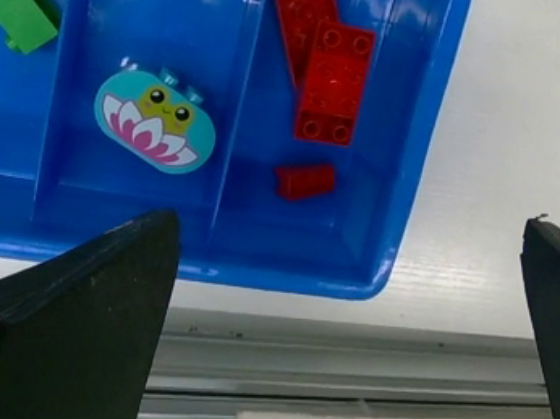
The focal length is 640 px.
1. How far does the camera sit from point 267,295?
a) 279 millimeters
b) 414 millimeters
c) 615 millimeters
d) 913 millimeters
b
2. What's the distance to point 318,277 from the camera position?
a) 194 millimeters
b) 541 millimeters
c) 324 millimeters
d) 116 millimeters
c
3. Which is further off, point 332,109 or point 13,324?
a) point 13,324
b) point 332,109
b
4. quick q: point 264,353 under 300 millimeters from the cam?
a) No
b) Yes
a
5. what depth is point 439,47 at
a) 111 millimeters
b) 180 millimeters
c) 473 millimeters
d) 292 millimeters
d
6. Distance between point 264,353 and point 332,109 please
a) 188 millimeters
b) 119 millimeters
a
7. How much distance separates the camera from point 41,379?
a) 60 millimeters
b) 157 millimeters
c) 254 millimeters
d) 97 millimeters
d
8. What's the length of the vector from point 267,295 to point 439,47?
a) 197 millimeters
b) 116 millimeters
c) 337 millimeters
a
